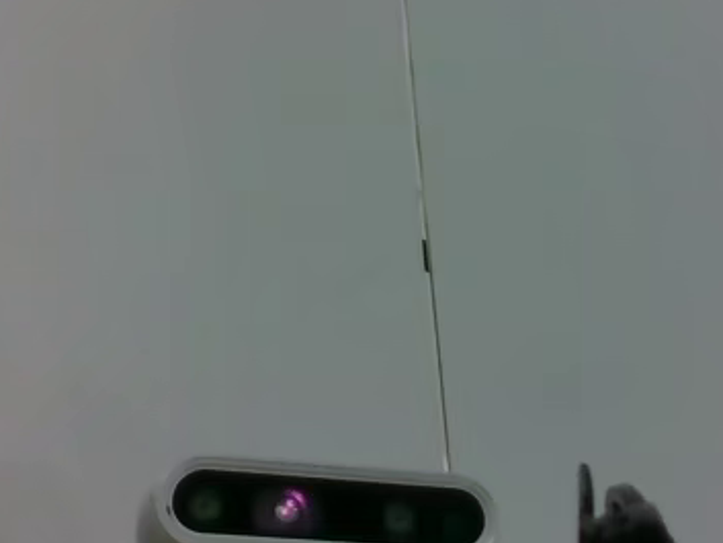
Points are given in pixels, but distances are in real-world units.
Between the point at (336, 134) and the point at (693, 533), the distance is 12 in.
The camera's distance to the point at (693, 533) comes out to 28 in.
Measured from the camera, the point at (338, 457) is 28 in away.
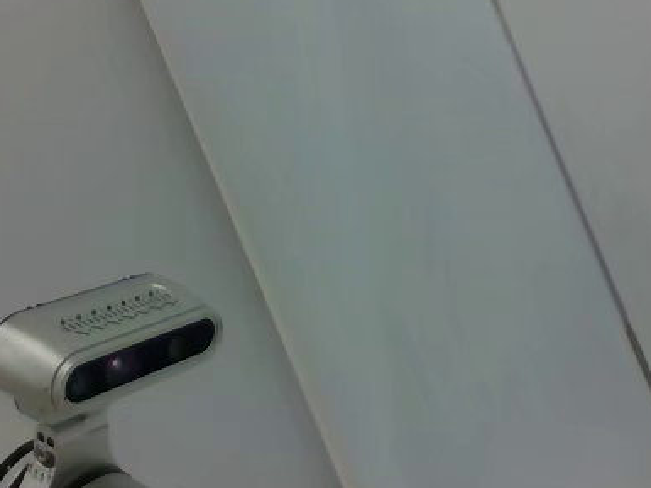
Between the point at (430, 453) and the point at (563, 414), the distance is 6 in.
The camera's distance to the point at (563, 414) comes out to 26 in.
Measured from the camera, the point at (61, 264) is 34 in away.
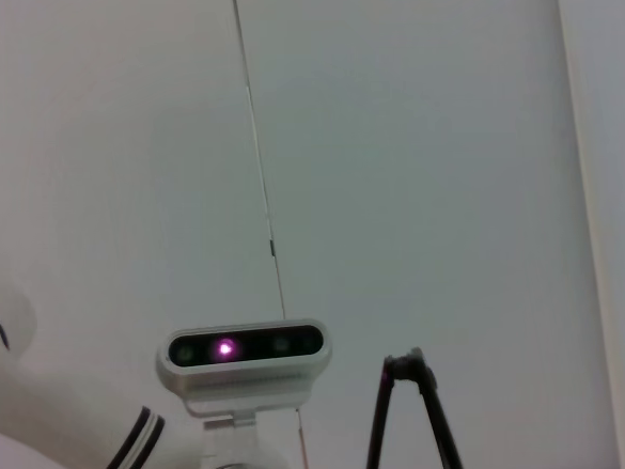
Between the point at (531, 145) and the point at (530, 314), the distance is 8 in.
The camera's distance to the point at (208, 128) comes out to 29 in.
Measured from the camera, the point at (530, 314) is 31 in away.
